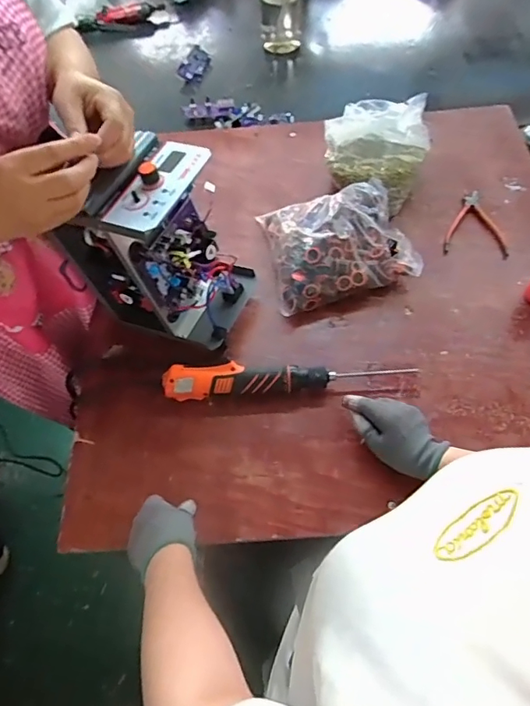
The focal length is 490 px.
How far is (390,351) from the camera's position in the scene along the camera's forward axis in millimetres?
737

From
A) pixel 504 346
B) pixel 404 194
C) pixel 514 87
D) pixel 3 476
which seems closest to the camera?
pixel 504 346

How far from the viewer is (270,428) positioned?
0.681 metres

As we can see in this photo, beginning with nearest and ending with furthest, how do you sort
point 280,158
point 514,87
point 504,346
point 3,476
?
1. point 504,346
2. point 280,158
3. point 514,87
4. point 3,476

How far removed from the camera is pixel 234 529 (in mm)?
614

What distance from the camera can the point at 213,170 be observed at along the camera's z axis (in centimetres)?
91.8

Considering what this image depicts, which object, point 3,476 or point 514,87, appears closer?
point 514,87

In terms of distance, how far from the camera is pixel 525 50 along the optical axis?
1241 mm

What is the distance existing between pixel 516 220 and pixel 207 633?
80.6cm

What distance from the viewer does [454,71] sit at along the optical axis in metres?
1.218

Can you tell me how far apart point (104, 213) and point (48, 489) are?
3.749 ft

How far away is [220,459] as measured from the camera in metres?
0.667

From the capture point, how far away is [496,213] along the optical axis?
86.3cm

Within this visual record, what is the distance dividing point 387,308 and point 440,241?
169 millimetres

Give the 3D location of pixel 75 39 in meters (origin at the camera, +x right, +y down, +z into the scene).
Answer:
(-0.260, -0.429, 0.675)

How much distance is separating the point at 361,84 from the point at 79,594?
1493 mm

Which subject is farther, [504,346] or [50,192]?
[504,346]

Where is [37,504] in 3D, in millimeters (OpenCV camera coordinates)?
(-656, 436, 1419)

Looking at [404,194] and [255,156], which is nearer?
[404,194]

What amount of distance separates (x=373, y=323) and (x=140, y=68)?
0.911 metres

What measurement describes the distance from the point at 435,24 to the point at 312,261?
3.329ft

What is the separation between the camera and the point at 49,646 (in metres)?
1.210

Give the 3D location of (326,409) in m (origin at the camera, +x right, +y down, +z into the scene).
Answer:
(0.086, 0.079, 0.688)
